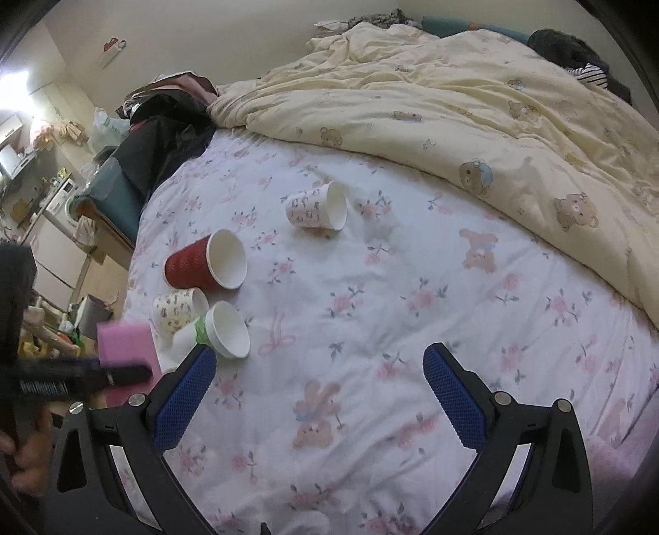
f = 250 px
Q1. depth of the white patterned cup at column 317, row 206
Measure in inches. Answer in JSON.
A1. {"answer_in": 13.1}

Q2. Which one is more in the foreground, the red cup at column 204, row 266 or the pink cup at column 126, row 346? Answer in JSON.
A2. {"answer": "pink cup"}

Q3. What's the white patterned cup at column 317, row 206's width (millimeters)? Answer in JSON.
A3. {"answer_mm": 91}

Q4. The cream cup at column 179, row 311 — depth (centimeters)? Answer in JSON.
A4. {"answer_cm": 30.2}

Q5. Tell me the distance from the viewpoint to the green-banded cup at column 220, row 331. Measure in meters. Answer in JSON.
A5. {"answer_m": 0.263}

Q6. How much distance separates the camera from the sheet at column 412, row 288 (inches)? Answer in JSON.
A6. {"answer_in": 10.9}

